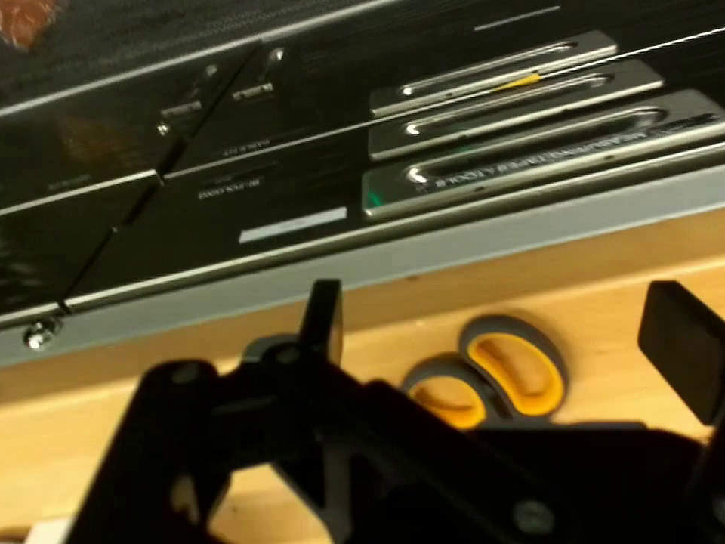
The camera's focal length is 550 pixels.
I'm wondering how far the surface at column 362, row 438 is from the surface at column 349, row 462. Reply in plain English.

The surface at column 349, row 462 and the surface at column 362, row 438 sit about 1.2 cm from each other.

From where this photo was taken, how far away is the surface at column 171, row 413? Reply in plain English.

The z-distance from the camera to the surface at column 171, row 413 is 9.6 cm.

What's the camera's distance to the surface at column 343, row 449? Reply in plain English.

Measured from the camera, the surface at column 343, row 449 is 9.4 cm away.

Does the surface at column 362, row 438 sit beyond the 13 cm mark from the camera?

No.

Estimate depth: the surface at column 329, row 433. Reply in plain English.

The z-distance from the camera to the surface at column 329, row 433 is 9.4 cm.

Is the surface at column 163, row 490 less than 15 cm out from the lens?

Yes.

